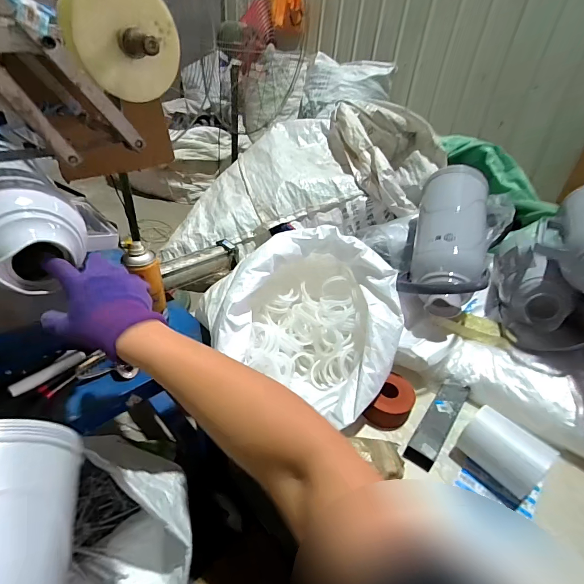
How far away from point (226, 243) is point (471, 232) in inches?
21.68

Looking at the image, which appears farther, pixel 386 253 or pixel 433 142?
pixel 433 142

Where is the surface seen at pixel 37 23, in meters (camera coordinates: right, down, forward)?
(-0.263, -0.278, 0.359)

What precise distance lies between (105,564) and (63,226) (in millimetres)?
706

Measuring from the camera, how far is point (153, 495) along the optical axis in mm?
664

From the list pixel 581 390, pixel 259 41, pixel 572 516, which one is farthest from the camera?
pixel 259 41

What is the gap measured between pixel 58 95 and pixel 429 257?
2.389ft

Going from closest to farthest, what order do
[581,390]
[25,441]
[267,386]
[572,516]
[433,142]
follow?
[267,386], [25,441], [572,516], [581,390], [433,142]

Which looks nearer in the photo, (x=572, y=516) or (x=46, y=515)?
(x=46, y=515)

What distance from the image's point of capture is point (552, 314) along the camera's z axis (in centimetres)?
68.6

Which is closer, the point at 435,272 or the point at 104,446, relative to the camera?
the point at 435,272

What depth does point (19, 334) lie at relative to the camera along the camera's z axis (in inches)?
22.25

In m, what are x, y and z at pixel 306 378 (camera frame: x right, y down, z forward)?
(0.029, 0.171, 0.688)

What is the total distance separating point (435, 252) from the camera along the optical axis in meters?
0.729

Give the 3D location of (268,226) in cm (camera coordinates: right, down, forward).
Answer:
(-6.4, -18.2, 96.6)

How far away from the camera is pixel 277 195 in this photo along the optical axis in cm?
97.6

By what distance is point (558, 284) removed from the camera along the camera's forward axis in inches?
27.97

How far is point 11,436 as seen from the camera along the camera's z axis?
384mm

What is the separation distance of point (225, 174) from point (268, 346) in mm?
713

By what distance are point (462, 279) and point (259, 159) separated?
2.343 ft

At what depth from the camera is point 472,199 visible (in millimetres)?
753

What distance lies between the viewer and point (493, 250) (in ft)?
3.293

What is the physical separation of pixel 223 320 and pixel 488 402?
0.521m
